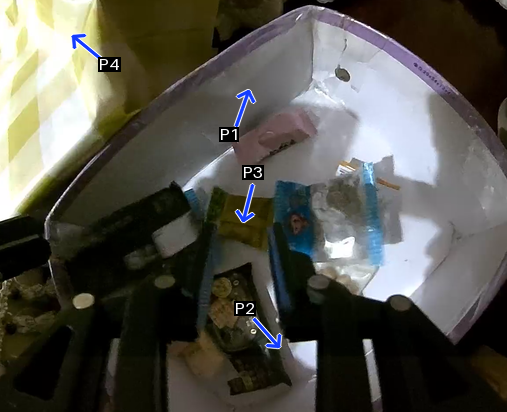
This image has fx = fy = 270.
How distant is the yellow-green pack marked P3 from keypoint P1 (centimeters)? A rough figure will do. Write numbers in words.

Twelve centimetres.

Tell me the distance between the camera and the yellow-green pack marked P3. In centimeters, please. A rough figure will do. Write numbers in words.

Twenty-five centimetres.

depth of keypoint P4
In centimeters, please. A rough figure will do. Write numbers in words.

Eighteen centimetres.

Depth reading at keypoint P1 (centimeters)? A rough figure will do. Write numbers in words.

Twenty-three centimetres.

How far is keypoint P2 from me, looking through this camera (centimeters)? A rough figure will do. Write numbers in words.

Twenty-three centimetres.

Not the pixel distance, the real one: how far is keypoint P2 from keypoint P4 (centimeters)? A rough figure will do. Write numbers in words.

Thirty-five centimetres.

